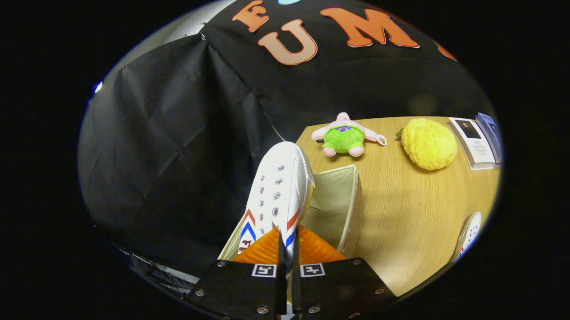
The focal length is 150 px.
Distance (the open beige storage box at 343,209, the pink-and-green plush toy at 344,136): 0.240 metres
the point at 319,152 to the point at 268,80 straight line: 0.636 metres
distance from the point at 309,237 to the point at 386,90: 0.717 metres
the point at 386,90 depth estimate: 0.461 metres
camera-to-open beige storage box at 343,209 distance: 0.319 metres
